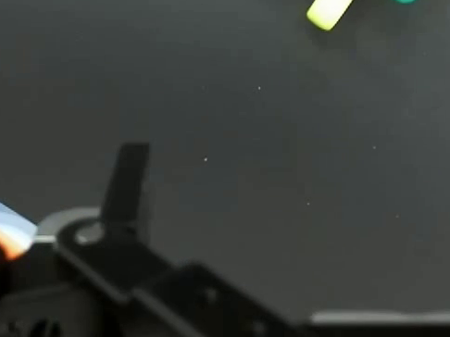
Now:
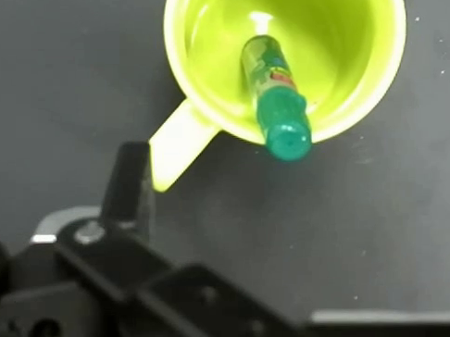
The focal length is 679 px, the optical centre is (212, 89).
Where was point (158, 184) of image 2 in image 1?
[326, 25]
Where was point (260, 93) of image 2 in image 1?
out of view
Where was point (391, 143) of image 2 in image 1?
out of view
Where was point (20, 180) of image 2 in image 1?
[229, 31]
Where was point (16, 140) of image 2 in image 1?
[221, 5]
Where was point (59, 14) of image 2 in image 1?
out of view
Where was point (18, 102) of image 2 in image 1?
out of view
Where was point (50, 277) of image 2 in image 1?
on the gripper
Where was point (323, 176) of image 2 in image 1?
out of view
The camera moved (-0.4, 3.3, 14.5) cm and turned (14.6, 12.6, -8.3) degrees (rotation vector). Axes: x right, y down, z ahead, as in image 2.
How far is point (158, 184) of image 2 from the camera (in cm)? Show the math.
Match in image 1: (326, 25)
Lens distortion: small
With the camera's turn undone = (326, 25) rotated by (-14.6, -12.6, 8.3) degrees = (171, 205)
Shift in y = 205 - 184 = 21 px
Pixels from centre = 205 - 89 = 116 px
Depth = (focal length * move down - pixels from centre * move ahead) / shift = (679 * 3.3 - 116 * 14.5) / 21 = (2240.7 - 1682) / 21 = 558.7 / 21 = 26.6 cm
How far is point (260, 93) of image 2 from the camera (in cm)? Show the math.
Match in image 1: out of view, so can't triangulate
Depth by eye: about 24.0 cm
